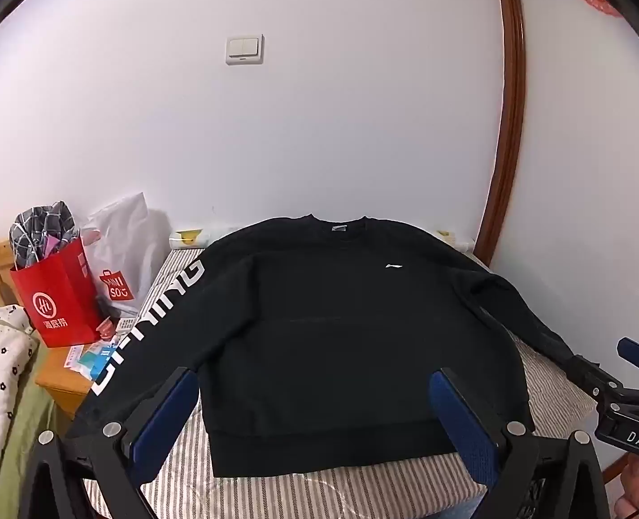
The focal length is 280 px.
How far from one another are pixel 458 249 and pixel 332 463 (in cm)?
75.0

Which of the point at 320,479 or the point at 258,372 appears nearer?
the point at 320,479

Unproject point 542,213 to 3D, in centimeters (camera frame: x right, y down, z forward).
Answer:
(66.9, -16.1, 62.2)

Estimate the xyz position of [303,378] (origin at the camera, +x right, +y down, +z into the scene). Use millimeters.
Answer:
(-20, 155, 335)

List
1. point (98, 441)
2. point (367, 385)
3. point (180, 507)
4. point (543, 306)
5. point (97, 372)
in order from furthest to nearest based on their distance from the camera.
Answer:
point (543, 306) > point (97, 372) > point (367, 385) > point (180, 507) > point (98, 441)

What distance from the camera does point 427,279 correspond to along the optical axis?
2.022 feet

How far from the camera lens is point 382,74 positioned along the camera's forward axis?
609mm

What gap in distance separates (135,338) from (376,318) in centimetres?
41.3

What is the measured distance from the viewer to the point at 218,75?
0.545m

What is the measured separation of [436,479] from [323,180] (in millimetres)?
693

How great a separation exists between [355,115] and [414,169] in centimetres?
23.1

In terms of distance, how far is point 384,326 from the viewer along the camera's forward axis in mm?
436

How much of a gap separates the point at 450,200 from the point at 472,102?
1.123 feet

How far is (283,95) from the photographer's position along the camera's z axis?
60.4 cm

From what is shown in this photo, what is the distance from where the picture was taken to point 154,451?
58 millimetres

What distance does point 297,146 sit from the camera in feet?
2.197

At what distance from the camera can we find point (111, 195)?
613mm

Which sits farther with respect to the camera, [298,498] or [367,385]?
[367,385]

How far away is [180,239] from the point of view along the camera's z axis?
2.155 feet

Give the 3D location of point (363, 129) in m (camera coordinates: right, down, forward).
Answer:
(0.117, -0.349, 0.674)

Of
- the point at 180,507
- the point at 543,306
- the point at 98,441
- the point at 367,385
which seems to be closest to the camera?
the point at 98,441

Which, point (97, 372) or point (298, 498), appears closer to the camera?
point (298, 498)

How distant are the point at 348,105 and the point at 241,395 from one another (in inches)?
27.05
